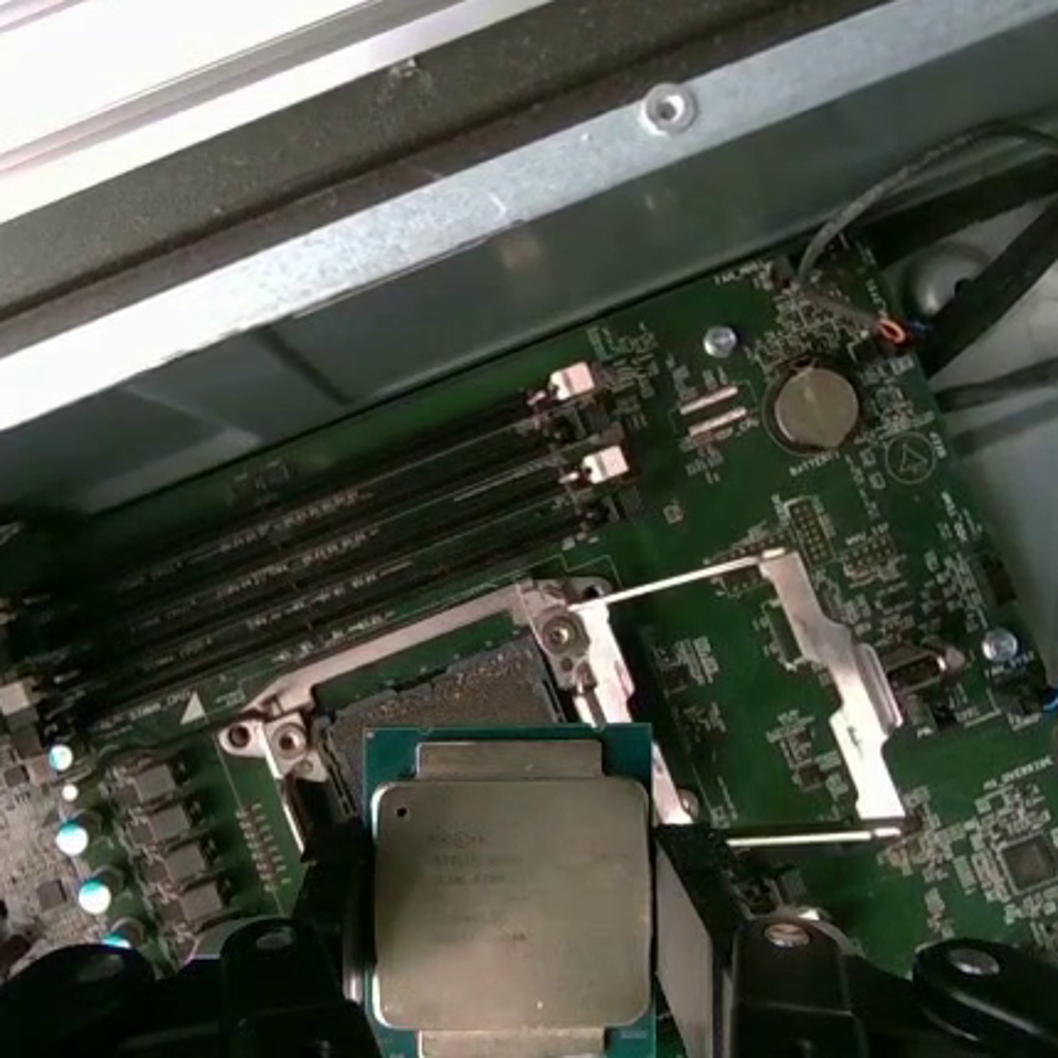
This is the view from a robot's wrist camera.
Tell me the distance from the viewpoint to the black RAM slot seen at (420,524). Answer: around 240 mm
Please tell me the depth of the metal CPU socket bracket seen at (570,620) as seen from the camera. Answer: around 234 mm
